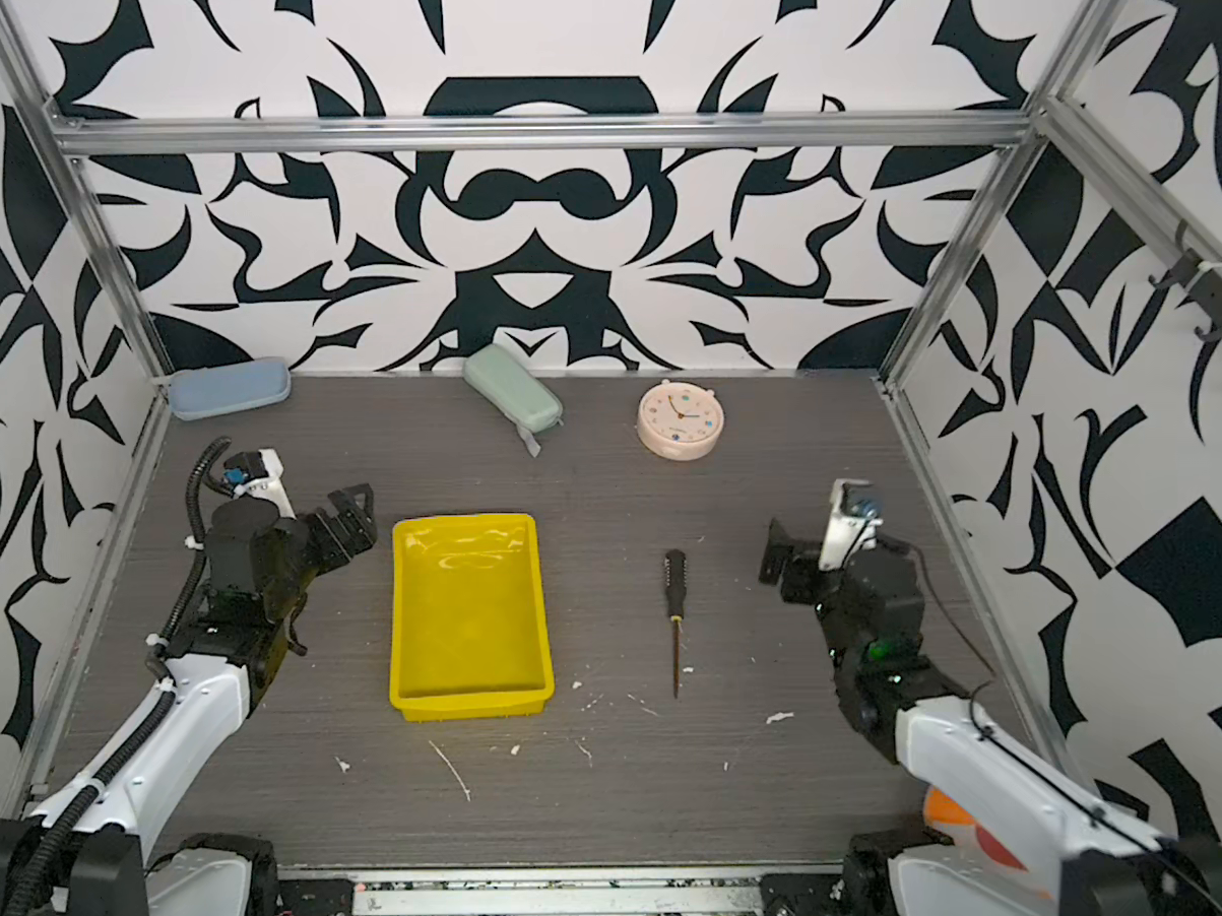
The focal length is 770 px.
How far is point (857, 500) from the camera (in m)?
0.735
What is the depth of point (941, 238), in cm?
109.6
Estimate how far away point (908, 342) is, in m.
1.199
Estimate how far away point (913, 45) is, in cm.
89.1
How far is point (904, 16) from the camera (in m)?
0.867
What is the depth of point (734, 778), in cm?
84.7
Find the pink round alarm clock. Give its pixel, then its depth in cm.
(679, 420), 114.2 cm
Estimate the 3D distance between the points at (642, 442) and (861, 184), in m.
0.454
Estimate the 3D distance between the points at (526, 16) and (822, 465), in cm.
72.4
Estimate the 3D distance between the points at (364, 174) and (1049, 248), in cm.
86.5
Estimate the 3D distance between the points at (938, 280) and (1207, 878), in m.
0.894
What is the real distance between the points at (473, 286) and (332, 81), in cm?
34.4
